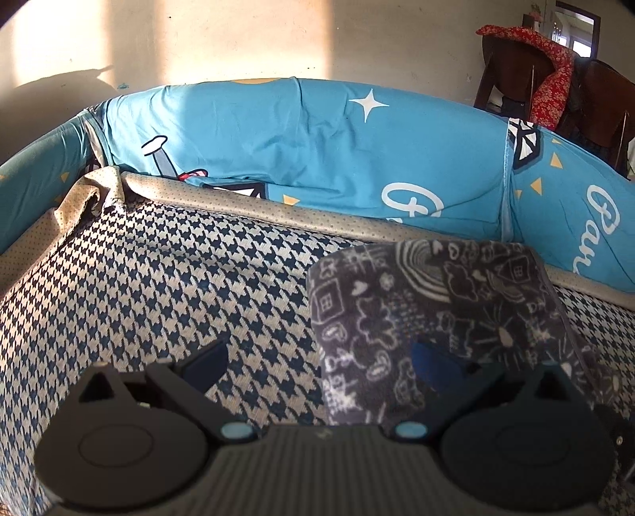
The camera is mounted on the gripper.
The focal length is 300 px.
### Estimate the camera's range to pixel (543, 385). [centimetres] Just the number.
7.0

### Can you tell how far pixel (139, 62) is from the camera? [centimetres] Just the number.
46.6

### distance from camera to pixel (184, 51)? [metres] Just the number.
0.518

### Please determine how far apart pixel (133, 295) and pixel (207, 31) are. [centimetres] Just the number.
67.8

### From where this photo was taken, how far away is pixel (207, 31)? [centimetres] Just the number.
51.4

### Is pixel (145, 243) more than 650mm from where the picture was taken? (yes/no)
No

